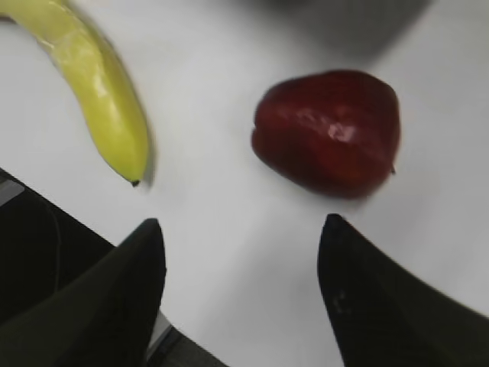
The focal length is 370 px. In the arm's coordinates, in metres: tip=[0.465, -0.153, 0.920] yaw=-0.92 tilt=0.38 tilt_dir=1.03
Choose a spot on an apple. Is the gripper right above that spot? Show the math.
Apple: pixel (329, 130)
Spot straight below the gripper: (268, 190)
Error right in the picture ≈ 0.034 m
Error up in the picture ≈ 0.040 m
Picture right, in the arm's axes = (cos(yaw), sin(yaw)) = (cos(-0.92), sin(-0.92)) = (0.606, -0.796)
Picture up, in the arm's axes = (-sin(yaw), cos(yaw)) = (0.796, 0.606)
Move = error right × picture right + error up × picture up = 0.034 × (0.606, -0.796) + 0.040 × (0.796, 0.606) = (0.052, -0.003) m
Target = tip + move = (0.465, -0.153) + (0.052, -0.003) = (0.517, -0.156) m
Length of the move = √(0.052² + (-0.003)²) = 0.052 m
Lined up (within 0.02 m)? 0.052 ≥ 0.02, so no
